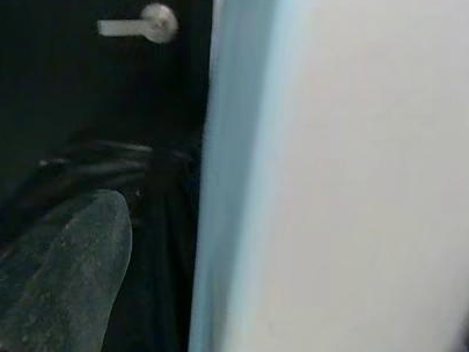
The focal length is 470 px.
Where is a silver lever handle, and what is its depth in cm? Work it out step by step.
Location: (158, 23)
Opposite edges: (97, 23), (177, 23)
Apparent size = 177 − 97 = 80 px
Physical size ≈ 12.5 cm
Distance = focal length × physical size ÷ apparent size = 470 × 12.5 ÷ 80 = 73.4 cm
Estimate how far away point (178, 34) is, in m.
0.744
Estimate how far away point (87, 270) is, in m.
0.076
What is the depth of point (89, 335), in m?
0.077
